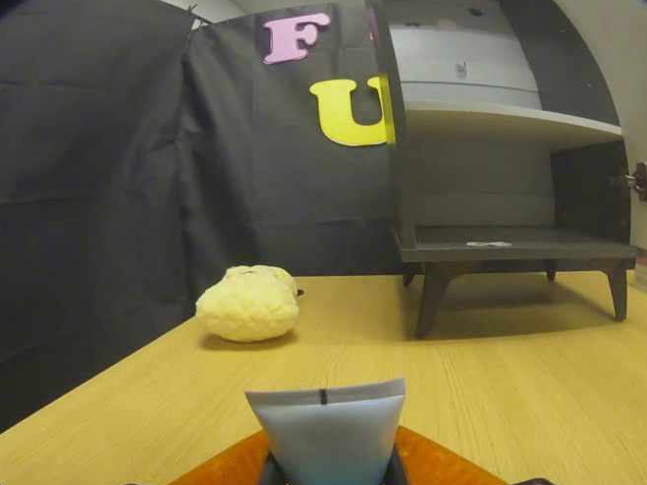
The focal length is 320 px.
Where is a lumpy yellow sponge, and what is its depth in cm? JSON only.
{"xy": [248, 303], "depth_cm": 36.9}
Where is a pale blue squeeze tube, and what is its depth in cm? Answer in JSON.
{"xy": [331, 458], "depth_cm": 9.6}
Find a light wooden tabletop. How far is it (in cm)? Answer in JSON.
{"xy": [537, 394], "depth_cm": 22.8}
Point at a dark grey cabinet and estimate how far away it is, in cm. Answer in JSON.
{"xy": [488, 120], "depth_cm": 32.1}
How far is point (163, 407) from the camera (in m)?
0.239
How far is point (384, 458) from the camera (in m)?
0.103
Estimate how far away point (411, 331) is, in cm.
41.3
